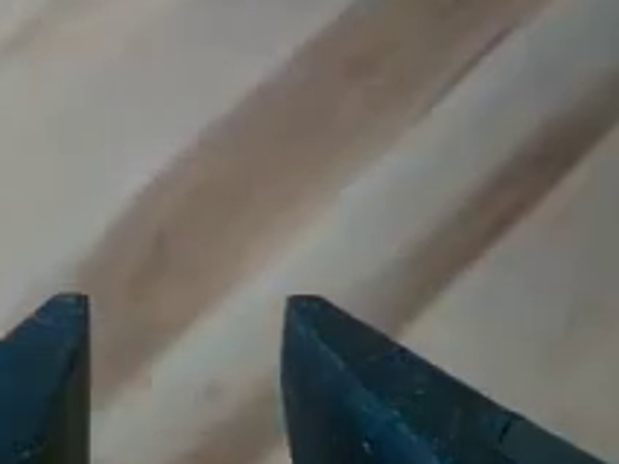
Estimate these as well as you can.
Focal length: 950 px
**Question:** Please tell me the depth of point (167, 217) as seen from the camera. (Unit: cm)
**Answer:** 30.2cm.

**Question:** Please tell me the depth of point (97, 433) as seen from the camera. (Unit: cm)
**Answer:** 28.7cm.

**Question:** Please tell me the depth of point (436, 237) as seen from the camera. (Unit: cm)
**Answer:** 31.3cm.

